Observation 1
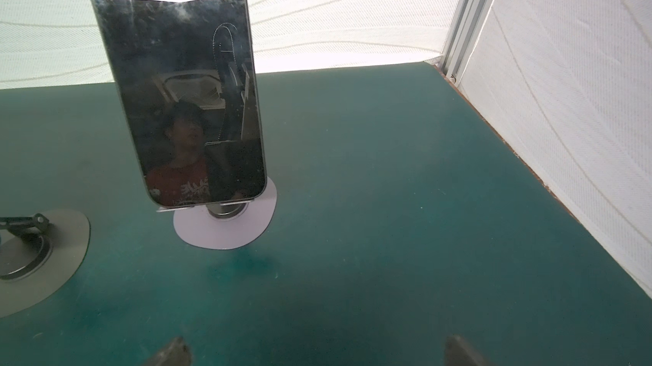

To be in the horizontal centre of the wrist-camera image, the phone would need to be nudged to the right.
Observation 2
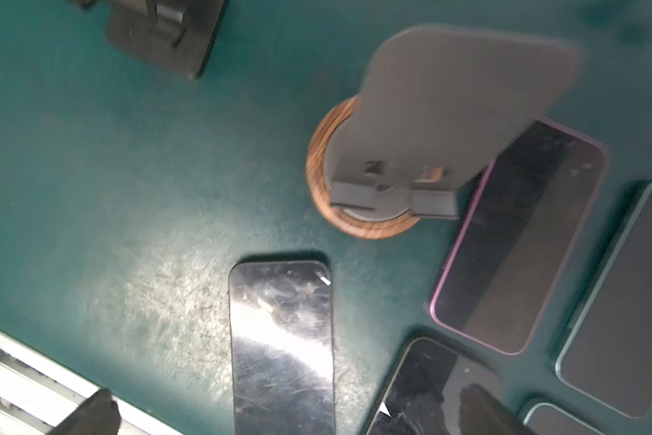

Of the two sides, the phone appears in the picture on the right.
